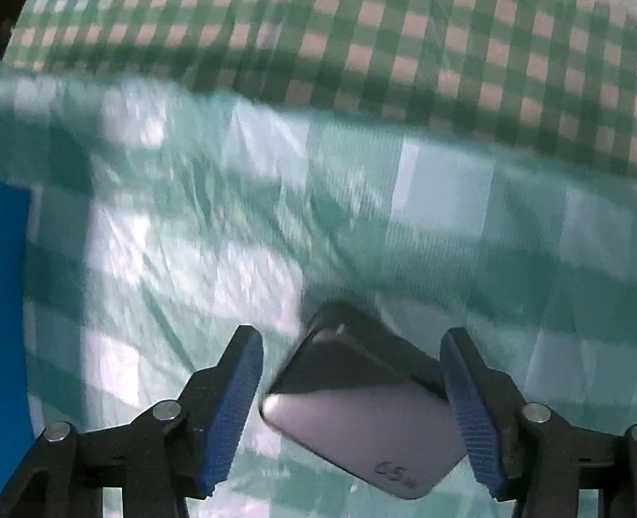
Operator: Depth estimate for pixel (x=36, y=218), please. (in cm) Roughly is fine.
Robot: 16 cm.
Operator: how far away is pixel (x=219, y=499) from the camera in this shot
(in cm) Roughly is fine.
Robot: 17 cm.
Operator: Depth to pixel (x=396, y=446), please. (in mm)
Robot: 113 mm.
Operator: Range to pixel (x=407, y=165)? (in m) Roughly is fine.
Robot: 0.14 m.
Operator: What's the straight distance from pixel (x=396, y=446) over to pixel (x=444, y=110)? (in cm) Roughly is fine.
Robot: 44 cm.
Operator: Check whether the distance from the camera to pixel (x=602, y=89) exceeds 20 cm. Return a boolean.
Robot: True
